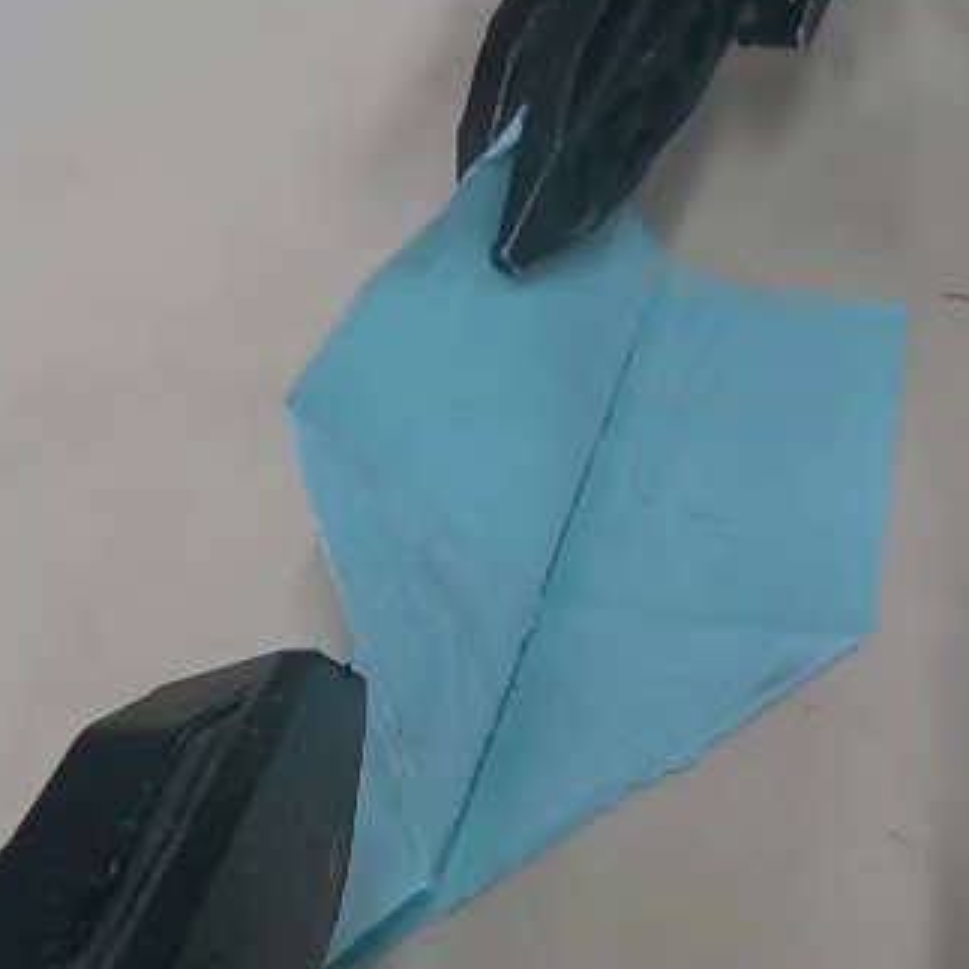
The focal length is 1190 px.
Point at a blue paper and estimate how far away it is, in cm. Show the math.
Location: (598, 478)
Endpoints: (330, 568), (881, 529)
Apparent size = sqrt((881 - 330)^2 + (568 - 529)^2) = 552 px
Physical size ≈ 7.8 cm
Distance from the camera = focal length * physical size / apparent size = 1190 * 7.8 / 552 = 16.8 cm
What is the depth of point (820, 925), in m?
0.140
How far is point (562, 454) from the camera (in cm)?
17.8
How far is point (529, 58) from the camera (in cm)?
17.7
